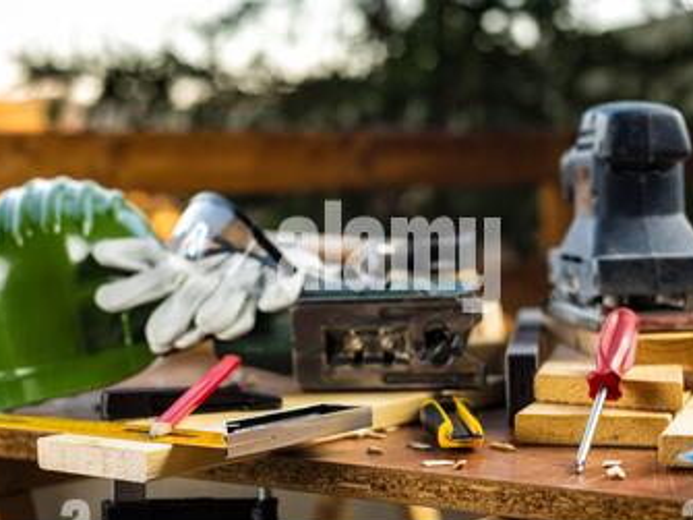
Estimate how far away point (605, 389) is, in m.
1.191
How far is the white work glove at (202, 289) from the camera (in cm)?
142.8
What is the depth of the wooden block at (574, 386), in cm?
123.1
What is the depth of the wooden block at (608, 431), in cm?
118.9
